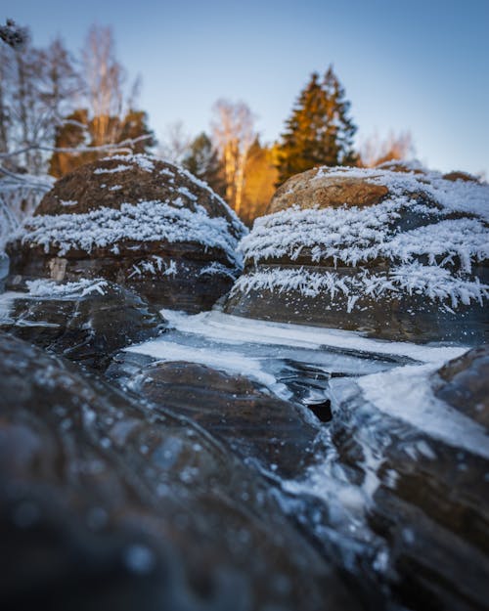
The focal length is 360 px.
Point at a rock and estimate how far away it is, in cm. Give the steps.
Position in the image: (132, 233)
Edges: (24, 225), (236, 240)
Span in pixels = √((236 − 24)² + (240 − 225)²) = 213 px
Actual span ≈ 65.0 cm
Depth = focal length × actual span / span in pixels = 360 × 65.0 / 213 = 109.9 cm
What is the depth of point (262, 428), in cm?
48.5
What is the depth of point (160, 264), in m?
1.06
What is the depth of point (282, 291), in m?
0.88
